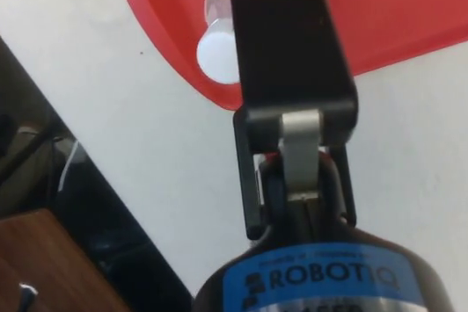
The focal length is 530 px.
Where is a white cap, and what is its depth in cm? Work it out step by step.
Position in the image: (216, 50)
Opposite edges: (213, 23), (219, 81)
Size in pixels = sqrt((219 - 213)**2 + (81 - 23)**2) = 58 px
Actual size ~ 3.1 cm
Distance from the camera = focal length * actual size / size in pixels = 530 * 3.1 / 58 = 28.3 cm
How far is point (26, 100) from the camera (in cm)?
179.6
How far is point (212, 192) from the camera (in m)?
0.676
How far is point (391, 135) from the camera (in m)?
0.539
